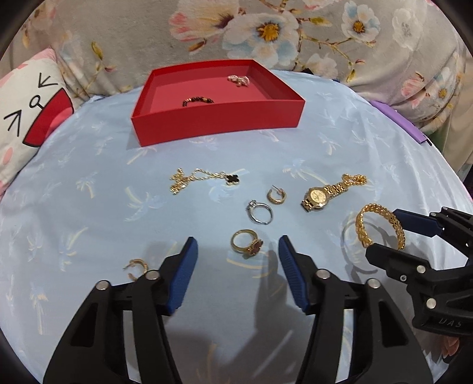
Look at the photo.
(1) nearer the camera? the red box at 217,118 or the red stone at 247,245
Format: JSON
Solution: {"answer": "red stone"}
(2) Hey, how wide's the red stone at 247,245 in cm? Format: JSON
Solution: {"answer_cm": 2.5}
